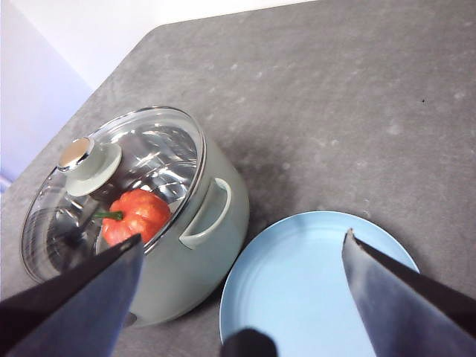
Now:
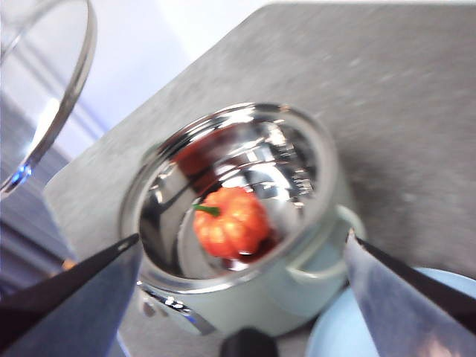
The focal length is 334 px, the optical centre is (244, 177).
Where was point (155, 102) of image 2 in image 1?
[61, 138]
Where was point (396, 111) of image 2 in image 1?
[270, 100]
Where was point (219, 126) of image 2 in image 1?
[112, 141]
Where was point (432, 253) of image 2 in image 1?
[308, 204]
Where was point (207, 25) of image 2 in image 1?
[104, 58]
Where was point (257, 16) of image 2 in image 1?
[147, 41]
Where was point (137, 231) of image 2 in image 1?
[46, 251]
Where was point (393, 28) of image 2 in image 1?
[260, 32]
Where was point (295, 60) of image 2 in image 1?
[185, 74]
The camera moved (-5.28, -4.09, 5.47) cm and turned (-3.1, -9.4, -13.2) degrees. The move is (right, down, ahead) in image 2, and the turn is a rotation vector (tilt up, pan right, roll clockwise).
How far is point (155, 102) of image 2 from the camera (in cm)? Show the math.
In image 1: (61, 138)
Lens distortion: small
Without the rotation = (61, 138) rotated by (3.1, 9.4, 13.2) degrees = (140, 91)
Shift in x = 140 - 155 = -15 px
Pixels from centre = 140 - 244 = -104 px
Depth = (focal length * move right - pixels from centre * move ahead) / shift = (334 * (-5.28) - (-104) * 5.47) / (-15) = (-1763.52 - (-568.88)) / (-15) = -1194.64 / (-15) = 79.6 cm
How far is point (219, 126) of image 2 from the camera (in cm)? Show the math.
In image 1: (112, 141)
Lens distortion: small
Without the rotation = (112, 141) rotated by (3.1, 9.4, 13.2) degrees = (184, 103)
Shift in x = 184 - 219 = -35 px
Pixels from centre = 184 - 244 = -60 px
Depth = (focal length * move right - pixels from centre * move ahead) / shift = (334 * (-5.28) - (-60) * 5.47) / (-35) = (-1763.52 - (-328.2)) / (-35) = -1435.32 / (-35) = 41.0 cm
